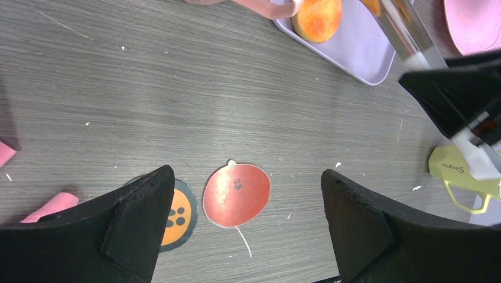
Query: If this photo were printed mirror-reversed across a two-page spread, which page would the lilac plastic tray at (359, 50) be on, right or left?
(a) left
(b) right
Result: (a)
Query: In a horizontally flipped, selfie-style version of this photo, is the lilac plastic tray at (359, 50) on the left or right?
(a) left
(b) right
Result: (a)
